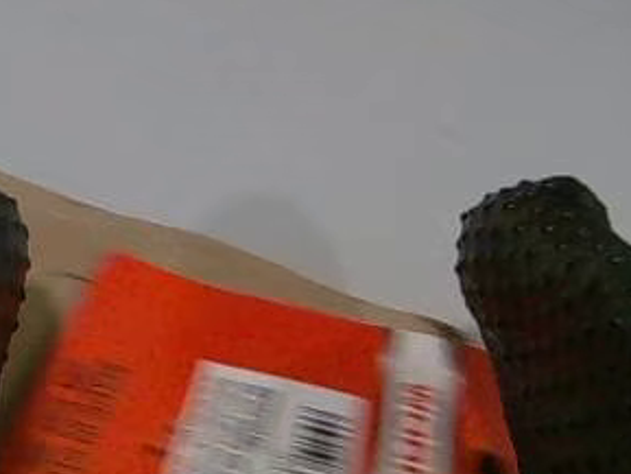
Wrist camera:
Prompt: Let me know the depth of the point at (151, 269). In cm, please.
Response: ~11.6 cm

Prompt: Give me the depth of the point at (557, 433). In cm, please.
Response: ~8.7 cm

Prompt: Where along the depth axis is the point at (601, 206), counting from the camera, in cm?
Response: ~10.4 cm

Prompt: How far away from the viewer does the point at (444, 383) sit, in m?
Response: ~0.110 m

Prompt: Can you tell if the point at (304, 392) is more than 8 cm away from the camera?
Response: yes

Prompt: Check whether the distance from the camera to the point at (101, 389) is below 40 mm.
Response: no

